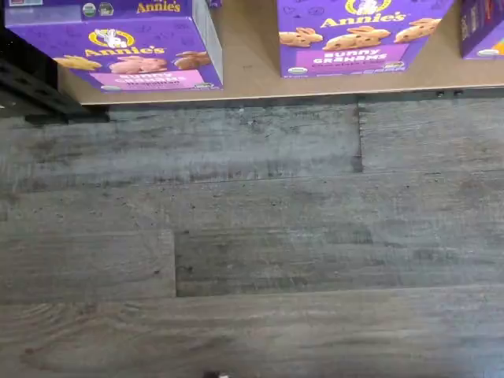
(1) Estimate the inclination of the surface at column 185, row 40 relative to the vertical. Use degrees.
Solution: 2°
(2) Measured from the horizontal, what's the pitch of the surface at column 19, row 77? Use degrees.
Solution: 88°
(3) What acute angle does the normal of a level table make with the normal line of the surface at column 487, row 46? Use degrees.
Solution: 88°
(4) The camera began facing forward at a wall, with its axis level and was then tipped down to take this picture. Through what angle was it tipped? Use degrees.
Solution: 82°
